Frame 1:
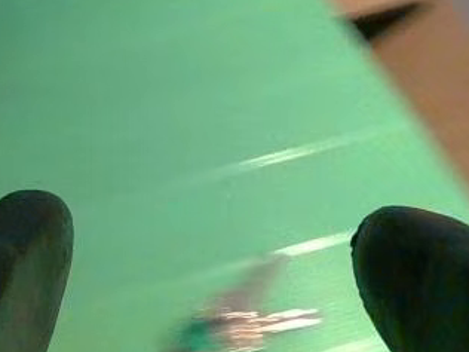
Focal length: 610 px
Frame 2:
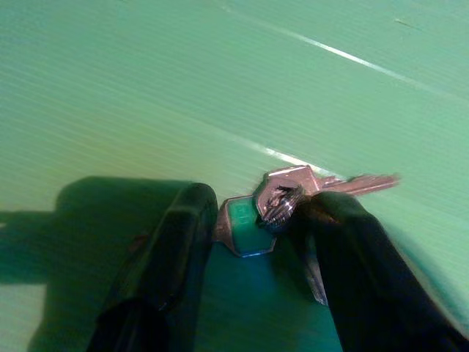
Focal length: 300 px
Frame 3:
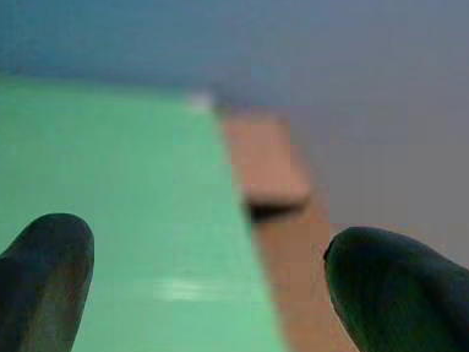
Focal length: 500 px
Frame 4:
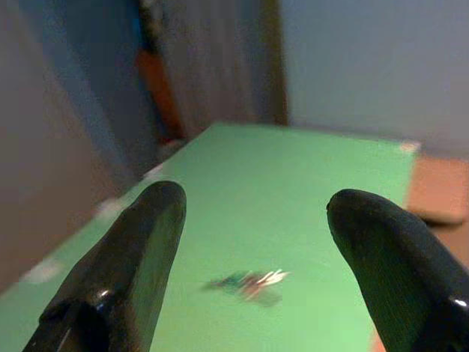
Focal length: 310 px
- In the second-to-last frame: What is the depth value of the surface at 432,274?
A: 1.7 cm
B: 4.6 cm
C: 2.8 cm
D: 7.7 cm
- D
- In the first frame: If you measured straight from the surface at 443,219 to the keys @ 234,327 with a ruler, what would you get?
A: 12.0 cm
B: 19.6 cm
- B
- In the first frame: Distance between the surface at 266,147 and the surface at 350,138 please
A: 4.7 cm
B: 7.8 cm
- A
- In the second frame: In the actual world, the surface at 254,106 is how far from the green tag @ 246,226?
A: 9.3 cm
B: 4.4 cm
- B
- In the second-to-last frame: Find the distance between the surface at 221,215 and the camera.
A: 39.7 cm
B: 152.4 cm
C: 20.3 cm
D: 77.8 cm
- A
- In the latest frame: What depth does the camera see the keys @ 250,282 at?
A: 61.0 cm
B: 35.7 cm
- B
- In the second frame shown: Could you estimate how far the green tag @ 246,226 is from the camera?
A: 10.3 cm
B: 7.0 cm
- A
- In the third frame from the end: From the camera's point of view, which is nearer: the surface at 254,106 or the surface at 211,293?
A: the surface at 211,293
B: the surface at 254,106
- A
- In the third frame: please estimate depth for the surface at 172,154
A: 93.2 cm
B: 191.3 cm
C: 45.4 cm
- C
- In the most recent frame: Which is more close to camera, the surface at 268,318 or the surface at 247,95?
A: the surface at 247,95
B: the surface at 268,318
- B
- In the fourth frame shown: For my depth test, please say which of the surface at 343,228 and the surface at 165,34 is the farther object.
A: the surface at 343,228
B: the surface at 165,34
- B
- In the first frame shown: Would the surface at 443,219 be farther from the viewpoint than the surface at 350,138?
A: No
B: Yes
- A
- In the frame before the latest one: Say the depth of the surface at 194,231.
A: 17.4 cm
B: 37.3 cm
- B
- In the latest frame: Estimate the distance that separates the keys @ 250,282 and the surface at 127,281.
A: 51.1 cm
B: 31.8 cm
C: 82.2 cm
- B
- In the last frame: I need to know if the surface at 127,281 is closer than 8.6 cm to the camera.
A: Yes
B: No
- A
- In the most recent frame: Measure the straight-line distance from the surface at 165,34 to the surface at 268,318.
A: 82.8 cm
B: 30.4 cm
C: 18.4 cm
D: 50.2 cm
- A
